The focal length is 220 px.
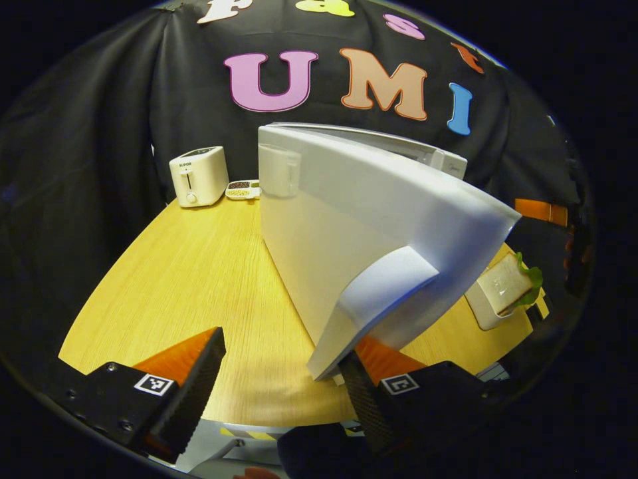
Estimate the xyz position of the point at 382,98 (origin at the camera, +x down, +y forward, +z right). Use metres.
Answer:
(-0.529, 0.543, 0.245)

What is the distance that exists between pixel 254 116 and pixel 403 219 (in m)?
0.682

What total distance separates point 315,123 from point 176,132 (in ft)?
1.550

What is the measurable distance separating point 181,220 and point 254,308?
0.326 meters

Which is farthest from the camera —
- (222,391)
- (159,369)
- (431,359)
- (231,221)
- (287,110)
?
(287,110)

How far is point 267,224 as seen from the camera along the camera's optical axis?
311 millimetres

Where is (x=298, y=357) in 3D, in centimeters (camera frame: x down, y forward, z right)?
(14.7, 20.0, -1.7)

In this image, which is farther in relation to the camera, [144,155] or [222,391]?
[144,155]

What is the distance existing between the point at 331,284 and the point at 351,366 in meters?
0.072

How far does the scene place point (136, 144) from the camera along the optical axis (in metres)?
0.429

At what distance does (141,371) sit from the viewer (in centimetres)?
5.3

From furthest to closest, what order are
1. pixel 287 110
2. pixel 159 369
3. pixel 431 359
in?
pixel 287 110 > pixel 431 359 > pixel 159 369

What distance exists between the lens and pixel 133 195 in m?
0.476

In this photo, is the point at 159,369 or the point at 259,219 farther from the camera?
the point at 259,219

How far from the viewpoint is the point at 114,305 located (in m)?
0.188

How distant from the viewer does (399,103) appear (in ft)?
1.828

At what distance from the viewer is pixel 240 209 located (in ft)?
1.600

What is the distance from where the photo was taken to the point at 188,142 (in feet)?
1.815

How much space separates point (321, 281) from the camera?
0.555 ft

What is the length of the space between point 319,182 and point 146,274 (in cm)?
31.9

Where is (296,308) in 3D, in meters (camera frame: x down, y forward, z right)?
(0.094, 0.243, -0.024)

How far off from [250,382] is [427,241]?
8.44 inches

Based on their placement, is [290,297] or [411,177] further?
[290,297]
